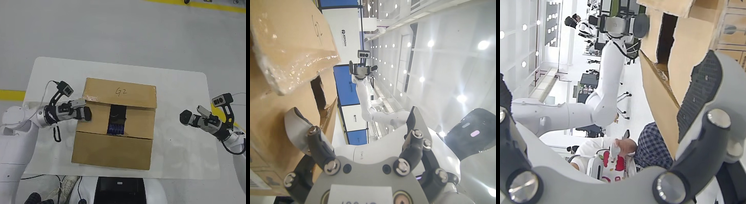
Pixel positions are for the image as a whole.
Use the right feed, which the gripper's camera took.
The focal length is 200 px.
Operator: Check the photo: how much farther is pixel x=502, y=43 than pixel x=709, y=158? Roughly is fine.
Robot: About 5106 mm.
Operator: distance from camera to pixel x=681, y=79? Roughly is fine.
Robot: About 286 mm.
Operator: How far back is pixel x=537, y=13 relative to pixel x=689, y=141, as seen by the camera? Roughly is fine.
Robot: About 6203 mm.
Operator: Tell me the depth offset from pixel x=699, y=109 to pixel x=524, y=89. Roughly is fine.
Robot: About 6323 mm.
